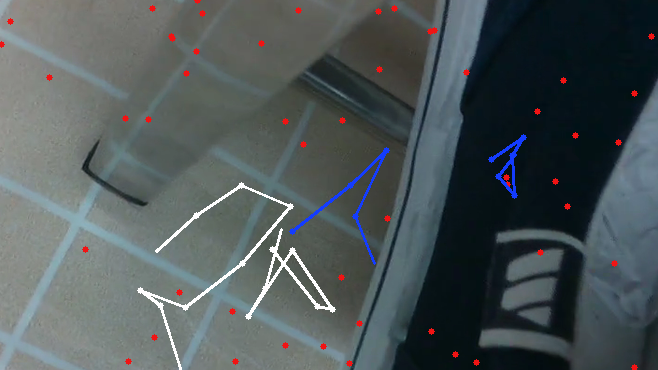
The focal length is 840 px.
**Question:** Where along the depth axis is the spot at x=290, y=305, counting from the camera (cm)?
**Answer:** Somewhere near 26.2cm.

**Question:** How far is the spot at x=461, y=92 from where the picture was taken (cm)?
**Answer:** I'd say 17.4cm.

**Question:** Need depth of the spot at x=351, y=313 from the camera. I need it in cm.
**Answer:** Close to 27.1cm.

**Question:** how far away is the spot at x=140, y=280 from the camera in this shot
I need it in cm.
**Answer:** Maybe 24.4cm.

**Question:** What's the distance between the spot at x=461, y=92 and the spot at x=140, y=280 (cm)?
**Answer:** The distance is about 11.7cm.

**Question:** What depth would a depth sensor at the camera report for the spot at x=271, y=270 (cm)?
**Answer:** I'd say 26.2cm.

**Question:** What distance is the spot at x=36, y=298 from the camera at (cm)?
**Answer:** It's 23.0cm away.

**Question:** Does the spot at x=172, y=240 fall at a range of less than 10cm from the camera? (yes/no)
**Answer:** no

